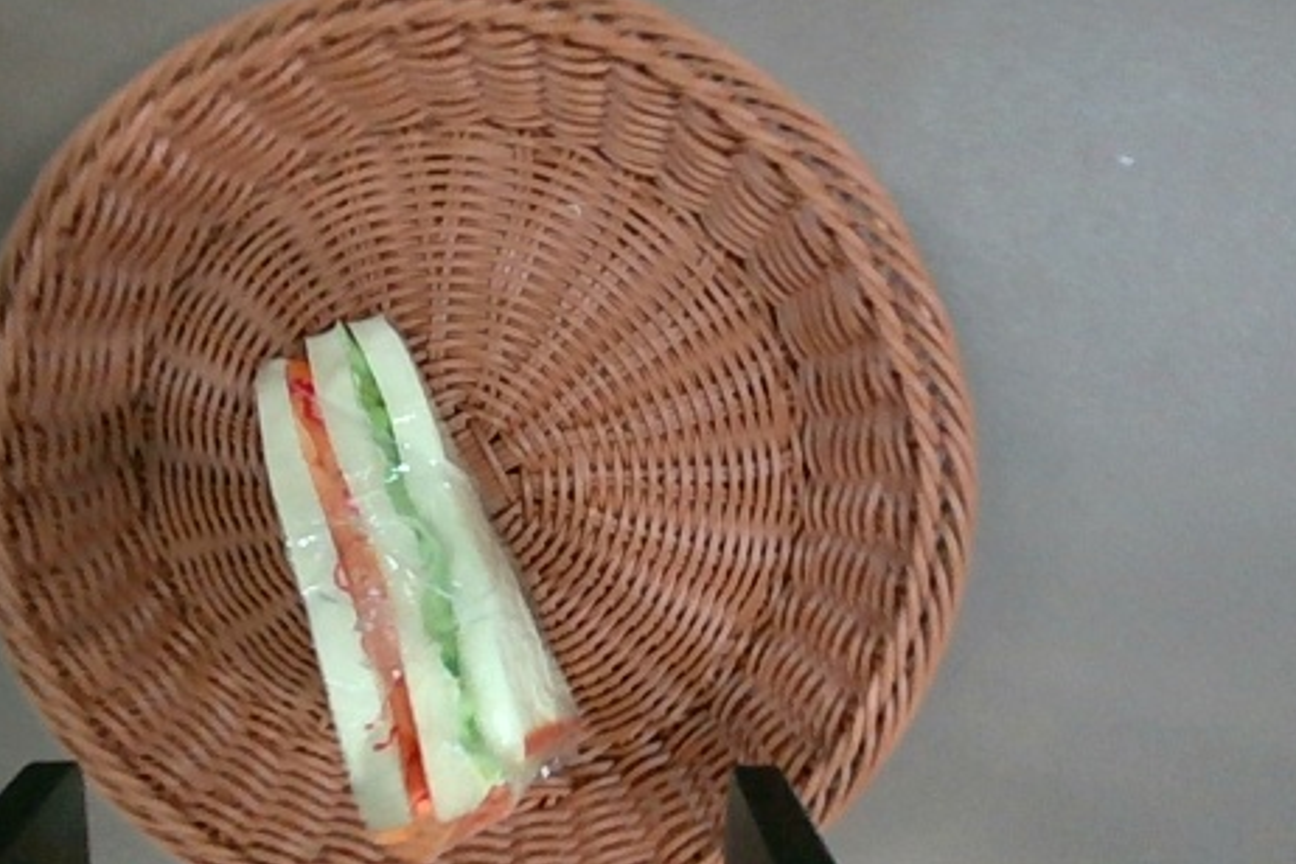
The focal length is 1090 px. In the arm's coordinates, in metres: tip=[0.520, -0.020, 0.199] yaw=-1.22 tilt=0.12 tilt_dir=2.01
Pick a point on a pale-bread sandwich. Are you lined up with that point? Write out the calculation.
Pale-bread sandwich: at (408, 590)
Going straight down, the gripper lands at: (508, 537)
Offset right in the image ≈ -0.023 m
Offset up in the image ≈ -0.008 m
Image right, in the arm's axes = (cos(yaw), sin(yaw)) = (cos(-1.22), sin(-1.22)) = (0.344, -0.939)
Image up, in the arm's axes = (-sin(yaw), cos(yaw)) = (0.939, 0.344)
Move = offset right · image right + offset up · image up = -0.023 · (0.344, -0.939) + (-0.008) · (0.939, 0.344) = (-0.015, 0.019) m
Goal = tip + move = (0.520, -0.020) + (-0.015, 0.019) = (0.505, -0.001) m
Distance to move = √((-0.015)² + 0.019²) = 0.024 m
Lined up (within 0.02 m)? 0.024 ≥ 0.02, so no
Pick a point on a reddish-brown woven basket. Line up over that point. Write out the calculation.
Reddish-brown woven basket: at (713, 307)
Going straight down, the gripper lands at: (508, 537)
Offset right in the image ≈ 0.058 m
Offset up in the image ≈ 0.059 m
Image right, in the arm's axes = (cos(yaw), sin(yaw)) = (cos(-1.22), sin(-1.22)) = (0.344, -0.939)
Image up, in the arm's axes = (-sin(yaw), cos(yaw)) = (0.939, 0.344)
Move = offset right · image right + offset up · image up = 0.058 · (0.344, -0.939) + 0.059 · (0.939, 0.344) = (0.075, -0.034) m
Goal = tip + move = (0.520, -0.020) + (0.075, -0.034) = (0.595, -0.054) m
Distance to move = √(0.075² + (-0.034)²) = 0.082 m
Lined up before moving (within 0.02 m)? 0.082 ≥ 0.02, so no
